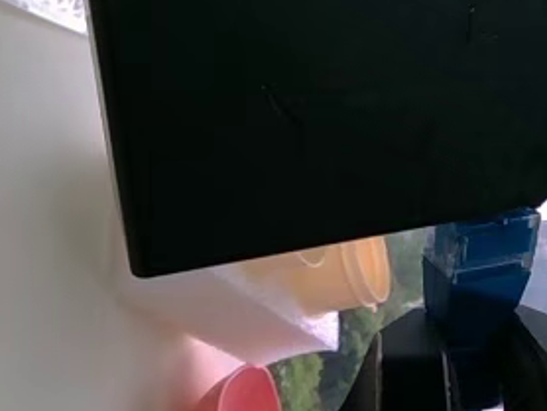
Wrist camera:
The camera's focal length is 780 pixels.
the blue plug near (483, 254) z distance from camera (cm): 7.9
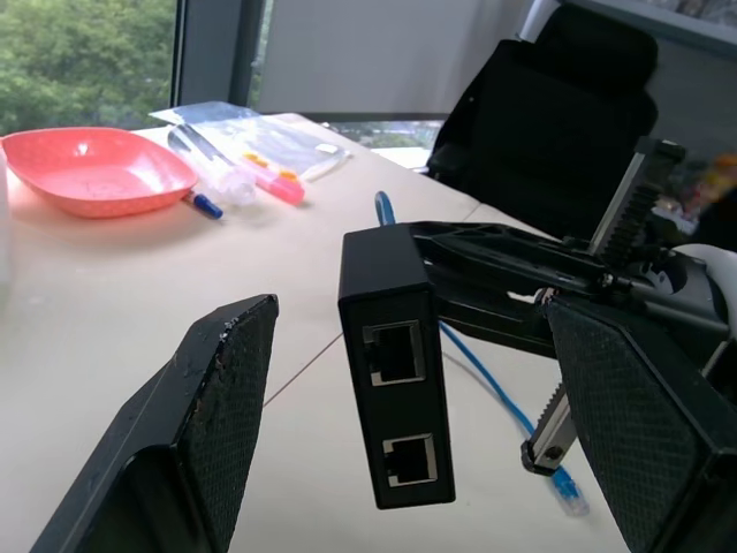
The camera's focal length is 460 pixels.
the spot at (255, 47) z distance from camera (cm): 71.0
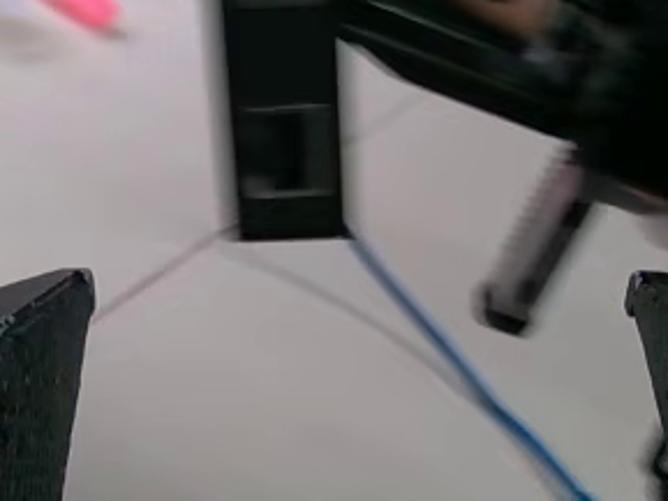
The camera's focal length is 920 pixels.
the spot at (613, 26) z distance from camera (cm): 15.0
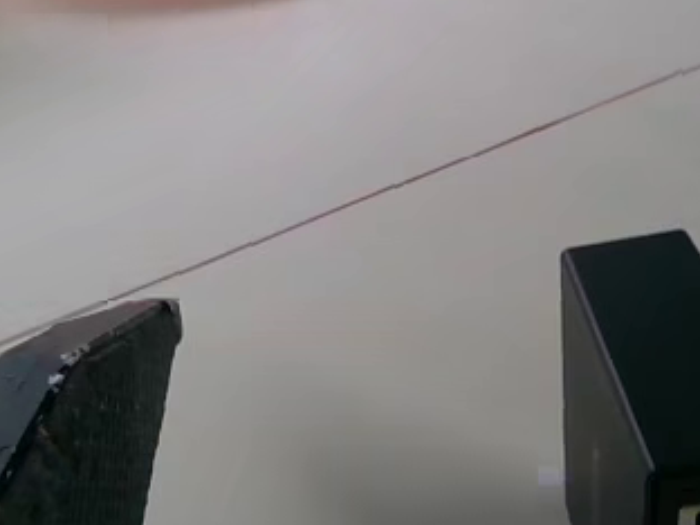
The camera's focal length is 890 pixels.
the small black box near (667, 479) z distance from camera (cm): 9.5
